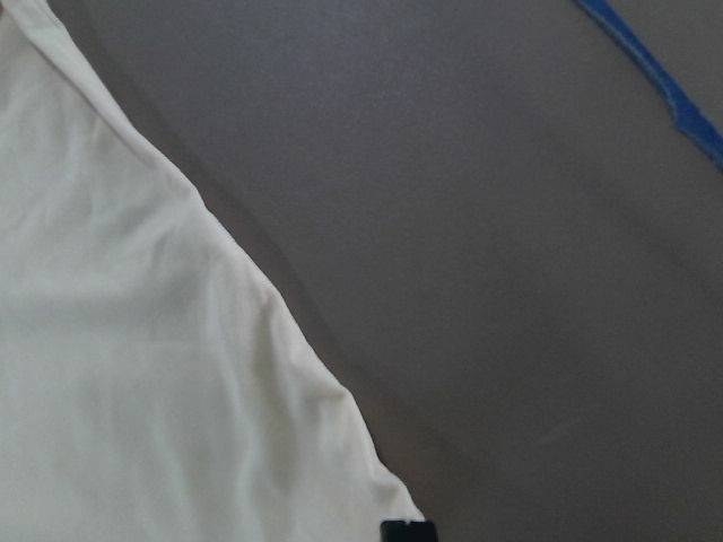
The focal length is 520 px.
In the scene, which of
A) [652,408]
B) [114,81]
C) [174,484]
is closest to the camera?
[652,408]

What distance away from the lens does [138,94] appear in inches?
8.50

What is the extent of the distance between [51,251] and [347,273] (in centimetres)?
12.2

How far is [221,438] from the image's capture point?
0.621ft

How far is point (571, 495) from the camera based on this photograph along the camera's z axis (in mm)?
166

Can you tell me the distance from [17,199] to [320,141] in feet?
0.430

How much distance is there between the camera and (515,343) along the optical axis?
176 millimetres

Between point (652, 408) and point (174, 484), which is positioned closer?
point (652, 408)

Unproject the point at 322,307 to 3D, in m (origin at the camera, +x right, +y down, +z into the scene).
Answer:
(-0.015, 0.014, 0.190)

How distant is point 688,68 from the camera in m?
0.176

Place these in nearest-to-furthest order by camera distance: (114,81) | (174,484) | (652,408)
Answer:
(652,408) → (174,484) → (114,81)

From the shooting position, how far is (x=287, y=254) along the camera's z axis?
0.195 meters

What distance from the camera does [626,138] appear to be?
0.177 metres

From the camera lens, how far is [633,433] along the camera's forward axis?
16.5 cm

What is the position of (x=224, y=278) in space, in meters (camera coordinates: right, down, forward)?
(-0.052, 0.003, 0.197)

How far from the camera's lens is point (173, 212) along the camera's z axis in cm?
20.5

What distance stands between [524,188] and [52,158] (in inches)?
7.50

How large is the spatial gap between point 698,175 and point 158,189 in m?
0.195

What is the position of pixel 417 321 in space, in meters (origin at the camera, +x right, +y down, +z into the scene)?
(0.019, 0.018, 0.183)

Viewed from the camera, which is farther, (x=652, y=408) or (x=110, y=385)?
(x=110, y=385)

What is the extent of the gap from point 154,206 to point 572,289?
0.159m

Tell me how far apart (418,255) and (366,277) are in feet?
0.066

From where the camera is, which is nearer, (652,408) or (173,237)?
(652,408)
